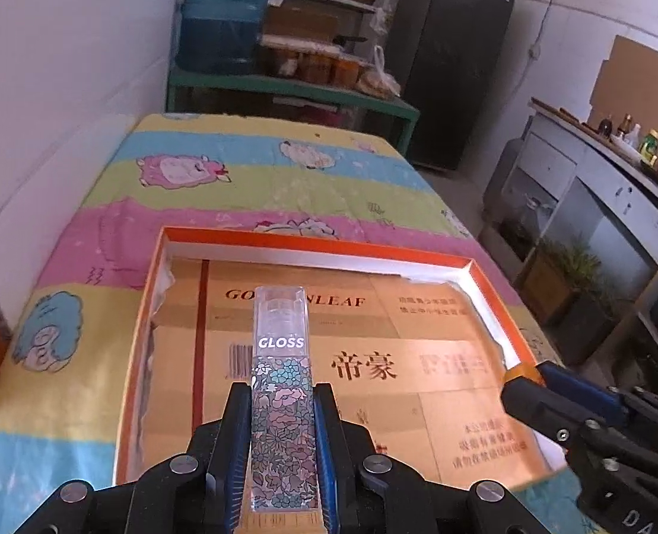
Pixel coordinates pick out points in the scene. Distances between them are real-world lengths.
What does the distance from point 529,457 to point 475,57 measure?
7.760 feet

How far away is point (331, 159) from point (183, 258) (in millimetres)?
354

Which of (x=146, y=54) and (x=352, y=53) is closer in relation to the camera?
(x=146, y=54)

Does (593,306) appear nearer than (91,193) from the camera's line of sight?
No

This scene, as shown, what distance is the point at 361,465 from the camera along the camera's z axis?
0.250 ft

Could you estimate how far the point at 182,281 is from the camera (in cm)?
27.2

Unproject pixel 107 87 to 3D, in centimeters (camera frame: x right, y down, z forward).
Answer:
(-28.3, -24.9, 37.9)

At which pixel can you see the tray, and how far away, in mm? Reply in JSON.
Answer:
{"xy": [139, 342], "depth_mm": 190}

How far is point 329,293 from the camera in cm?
30.7

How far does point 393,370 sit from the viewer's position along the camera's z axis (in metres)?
0.255

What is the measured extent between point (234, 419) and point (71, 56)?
36.9 cm

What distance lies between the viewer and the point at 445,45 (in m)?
1.833

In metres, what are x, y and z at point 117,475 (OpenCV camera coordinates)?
(-0.092, 0.092, 0.123)

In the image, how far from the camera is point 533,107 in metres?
1.287

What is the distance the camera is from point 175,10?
0.774 meters

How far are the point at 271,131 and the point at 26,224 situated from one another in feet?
1.558

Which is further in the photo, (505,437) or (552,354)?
(552,354)

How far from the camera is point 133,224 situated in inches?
12.34
